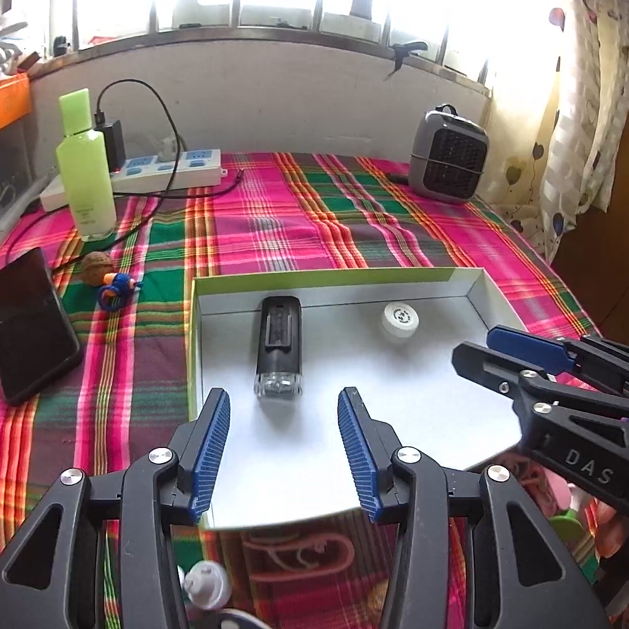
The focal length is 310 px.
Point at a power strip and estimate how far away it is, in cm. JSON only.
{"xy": [168, 169], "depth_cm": 32.8}
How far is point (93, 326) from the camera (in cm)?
20.0
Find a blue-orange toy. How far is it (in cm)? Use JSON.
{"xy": [117, 287], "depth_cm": 20.6}
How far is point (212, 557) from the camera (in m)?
0.116
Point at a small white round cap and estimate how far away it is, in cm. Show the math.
Position in the image: (400, 322)
Edges: (384, 307), (414, 333)
Apparent size = √((414 - 384)² + (333 - 307)²) = 40 px
True size ≈ 2.7 cm
Depth = focal length · true size / apparent size = 310 · 2.7 / 40 = 20.9 cm
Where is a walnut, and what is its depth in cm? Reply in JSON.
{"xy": [97, 267], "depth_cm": 21.0}
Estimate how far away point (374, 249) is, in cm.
28.8
